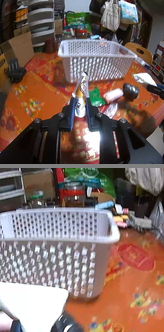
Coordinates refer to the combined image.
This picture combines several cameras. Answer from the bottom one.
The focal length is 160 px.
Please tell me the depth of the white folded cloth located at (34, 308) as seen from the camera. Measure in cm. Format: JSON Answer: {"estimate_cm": 11.8}
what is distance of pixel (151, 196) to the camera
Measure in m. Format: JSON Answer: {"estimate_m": 0.939}
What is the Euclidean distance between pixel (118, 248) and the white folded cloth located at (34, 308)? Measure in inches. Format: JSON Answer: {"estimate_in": 16.2}
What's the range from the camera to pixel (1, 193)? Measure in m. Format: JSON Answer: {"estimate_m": 0.646}
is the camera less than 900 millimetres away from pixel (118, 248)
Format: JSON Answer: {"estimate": true}
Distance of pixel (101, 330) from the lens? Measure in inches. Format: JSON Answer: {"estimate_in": 8.8}
